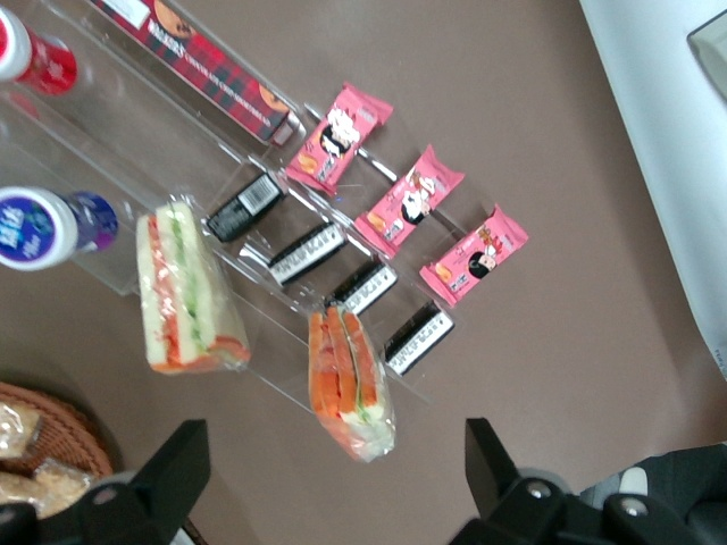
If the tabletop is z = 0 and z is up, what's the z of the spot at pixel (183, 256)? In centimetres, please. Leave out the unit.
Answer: 19.8
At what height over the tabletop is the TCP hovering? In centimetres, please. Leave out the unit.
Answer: 39.4
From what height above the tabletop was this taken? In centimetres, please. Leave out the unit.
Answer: 53.9
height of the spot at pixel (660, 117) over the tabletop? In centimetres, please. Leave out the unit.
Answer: 1.6
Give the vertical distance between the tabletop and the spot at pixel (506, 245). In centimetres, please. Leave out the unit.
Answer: 6.9
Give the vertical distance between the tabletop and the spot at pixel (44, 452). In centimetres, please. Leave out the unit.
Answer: 2.1
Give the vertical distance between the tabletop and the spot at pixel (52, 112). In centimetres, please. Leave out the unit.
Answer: 6.7
